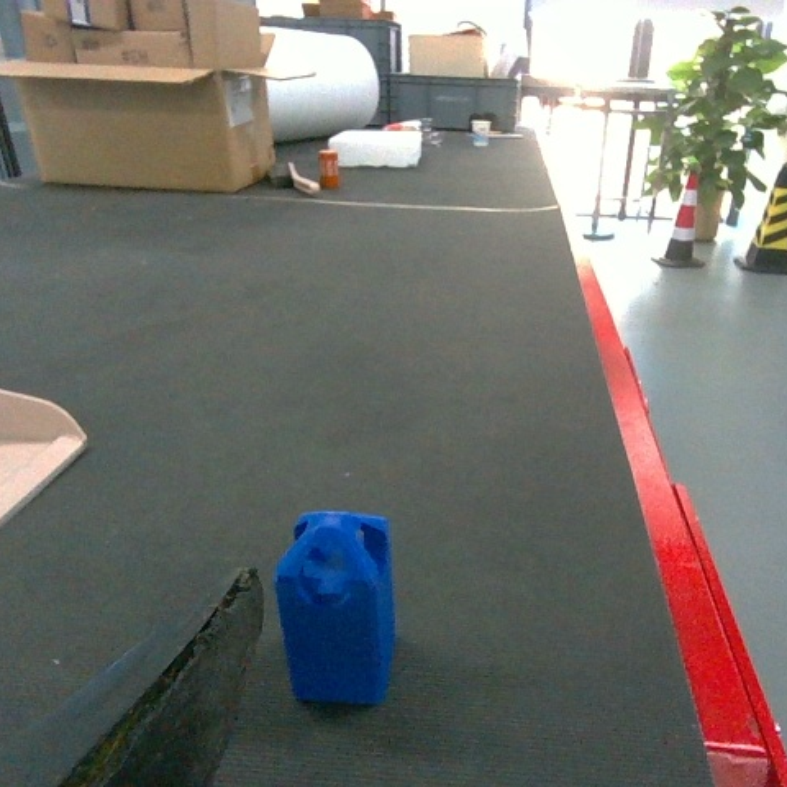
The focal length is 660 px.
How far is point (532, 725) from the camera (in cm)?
31.2
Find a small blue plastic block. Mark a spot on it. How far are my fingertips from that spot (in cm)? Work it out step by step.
Where the fingertips would meet: at (527, 554), depth ≈ 10.1 cm
Small blue plastic block: at (333, 581), depth ≈ 28.8 cm
Forward = object depth - fingertip depth = 28.8 - 10.1 = 18.7 cm
Right of the fingertips ≈ -6.8 cm
Down from the fingertips ≈ 5.4 cm
Distance = √(forward² + right² + down²) = √(18.7² + (-6.8)² + 5.4²) = 20.6 cm
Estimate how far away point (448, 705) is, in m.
0.320
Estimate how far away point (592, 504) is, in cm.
47.5
